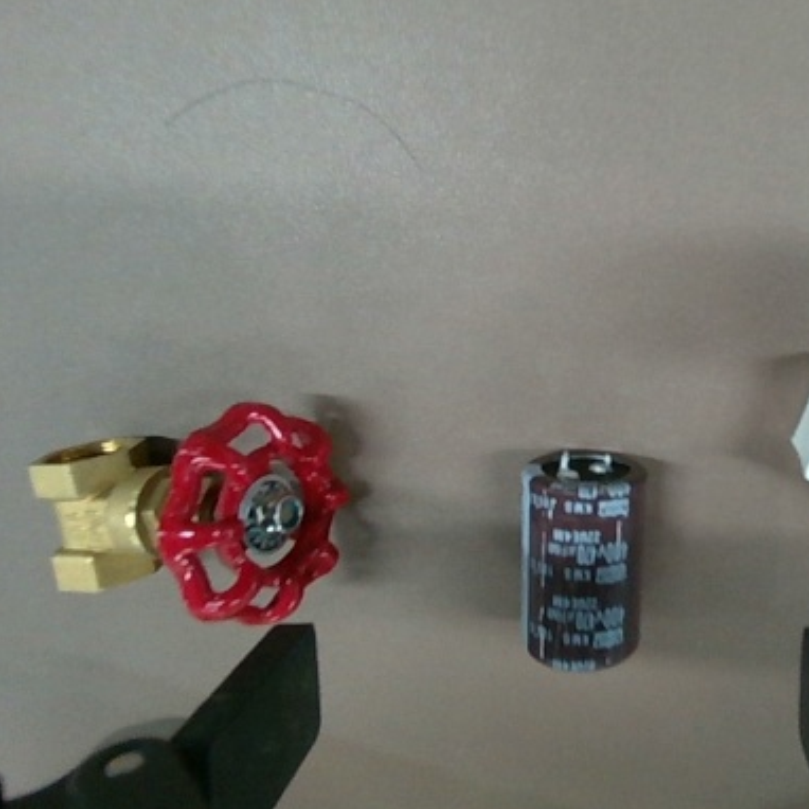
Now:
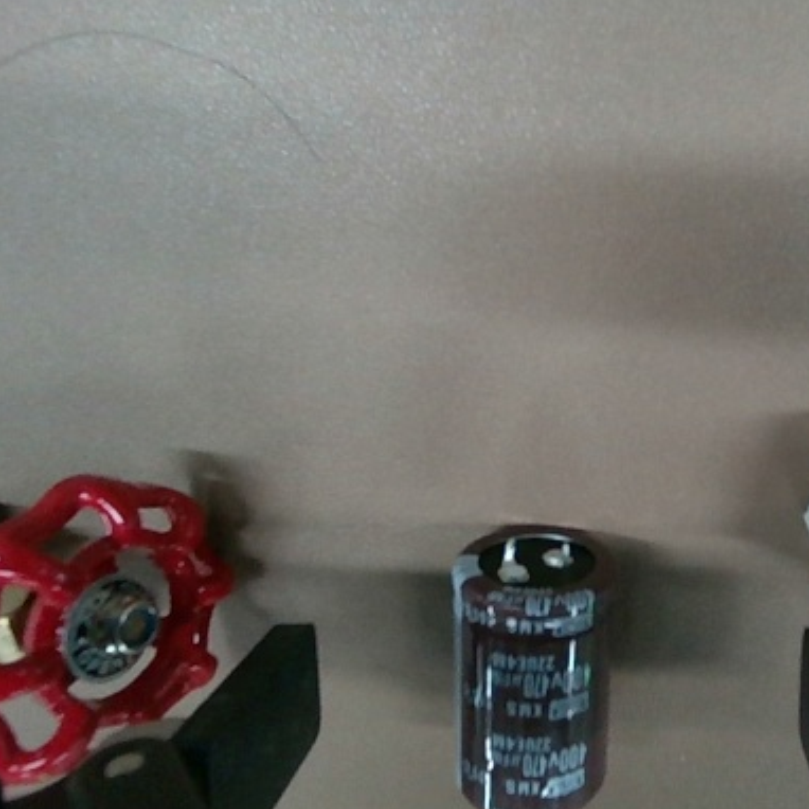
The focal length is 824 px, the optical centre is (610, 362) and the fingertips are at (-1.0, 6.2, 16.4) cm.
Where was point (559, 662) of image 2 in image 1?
[603, 536]
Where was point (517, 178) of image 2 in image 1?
[569, 181]
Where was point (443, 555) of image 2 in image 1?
[511, 474]
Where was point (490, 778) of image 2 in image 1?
[550, 633]
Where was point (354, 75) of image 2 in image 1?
[449, 107]
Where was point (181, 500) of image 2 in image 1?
[313, 429]
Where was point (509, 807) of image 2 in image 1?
[565, 656]
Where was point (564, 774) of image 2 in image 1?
[607, 629]
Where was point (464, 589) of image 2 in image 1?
[531, 484]
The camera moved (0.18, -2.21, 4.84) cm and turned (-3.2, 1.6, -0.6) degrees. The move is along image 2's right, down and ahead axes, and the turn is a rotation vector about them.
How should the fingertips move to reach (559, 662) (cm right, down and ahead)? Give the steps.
Match in image 1: (603, 536)
Lens distortion: small
Corrected for the turn = (603, 536) rotated by (3.2, -1.6, 0.6) degrees = (579, 488)
Shift in y = 488 - 662 = -174 px
Pixels from centre = 488 - 362 = 126 px
Depth = (focal length * move down - pixels from centre * move ahead) / shift = (824 * (-2.21) - 126 * 4.84) / (-174) = (-1821.04 - 609.84) / (-174) = -2430.88 / (-174) = 14.0 cm
Right of the camera = (x - centre x) * depth / focal length = (559 - 610) * 14.0 / 824 = -0.9 cm
Down from the camera = (y - centre y) * depth / focal length = (662 - 362) * 14.0 / 824 = 5.1 cm
From the fingertips = (right, down, depth) - fingertips = (-0.9, 5.1, 14.0) - (-1.0, 6.2, 16.4) = (0.1, -1.1, -2.4) cm
Would the fingertips close on that exact spot? maybe
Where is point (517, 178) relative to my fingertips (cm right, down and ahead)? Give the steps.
Match in image 1: (569, 181)
Lens distortion: small
Corrected for the turn = (569, 181) rotated by (3.2, -1.6, 0.6) degrees = (547, 131)
Shift in y = 131 - 178 = -47 px
Pixels from centre = 131 - 362 = -231 px
Depth = (focal length * move down - pixels from centre * move ahead) / shift = (824 * (-2.21) - (-231) * 4.84) / (-47) = (-1821.04 - (-1118.04)) / (-47) = -703 / (-47) = 15.0 cm
Right of the camera = (x - centre x) * depth / focal length = (517 - 610) * 15.0 / 824 = -1.7 cm
Down from the camera = (y - centre y) * depth / focal length = (178 - 362) * 15.0 / 824 = -3.3 cm
From the fingertips = (right, down, depth) - fingertips = (-1.7, -3.3, 15.0) - (-1.0, 6.2, 16.4) = (-0.7, -9.5, -1.4) cm
Would the fingertips close on that exact spot? no
